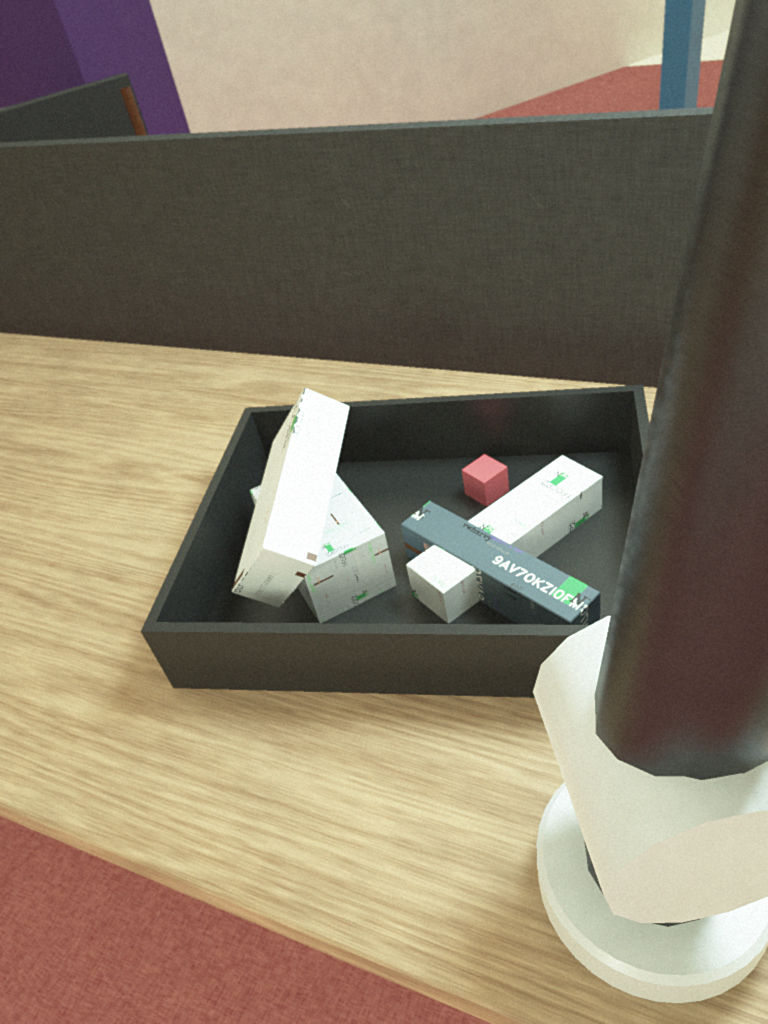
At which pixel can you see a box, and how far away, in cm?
(504, 571), 63.9 cm

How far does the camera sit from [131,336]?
127.1 centimetres

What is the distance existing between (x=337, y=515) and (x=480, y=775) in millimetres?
248

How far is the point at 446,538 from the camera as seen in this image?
679 millimetres

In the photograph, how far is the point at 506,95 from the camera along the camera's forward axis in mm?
4042

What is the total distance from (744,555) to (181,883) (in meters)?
0.455

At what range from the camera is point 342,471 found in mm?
841

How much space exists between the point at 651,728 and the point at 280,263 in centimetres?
87.7

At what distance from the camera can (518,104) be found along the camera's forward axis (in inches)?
160.78

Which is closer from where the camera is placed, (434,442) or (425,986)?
(425,986)

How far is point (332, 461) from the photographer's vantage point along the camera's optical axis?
26.21 inches

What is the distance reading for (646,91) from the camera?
12.782ft

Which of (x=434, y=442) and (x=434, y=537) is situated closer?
(x=434, y=537)

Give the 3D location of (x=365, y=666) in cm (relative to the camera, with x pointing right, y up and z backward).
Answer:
(-1.4, -11.8, -60.4)

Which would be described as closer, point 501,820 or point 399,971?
point 399,971

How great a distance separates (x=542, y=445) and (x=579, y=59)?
412.6 centimetres

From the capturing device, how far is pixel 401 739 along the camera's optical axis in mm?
592

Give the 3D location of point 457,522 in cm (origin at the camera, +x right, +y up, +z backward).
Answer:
(6.4, -0.9, -69.1)
